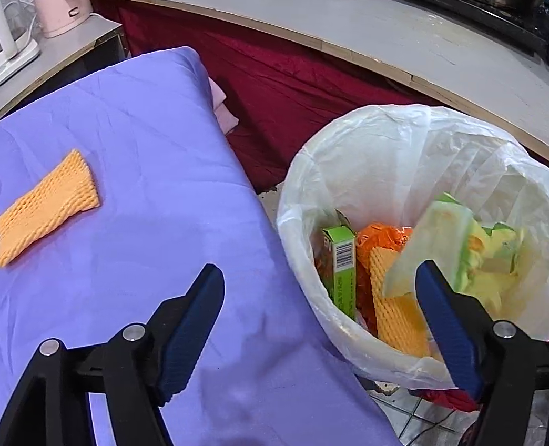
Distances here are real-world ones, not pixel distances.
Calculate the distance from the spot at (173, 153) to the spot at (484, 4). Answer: Best guess: 0.487 metres.
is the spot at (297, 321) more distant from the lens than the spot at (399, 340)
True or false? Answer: False.
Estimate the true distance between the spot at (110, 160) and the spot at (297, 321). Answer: About 0.233 metres, straight-line.
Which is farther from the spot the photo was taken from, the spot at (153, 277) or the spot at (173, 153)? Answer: The spot at (173, 153) is farther.
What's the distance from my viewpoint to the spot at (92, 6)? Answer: The depth is 0.629 metres.
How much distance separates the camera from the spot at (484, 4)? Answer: The camera is 0.328 metres from the spot at (484, 4).
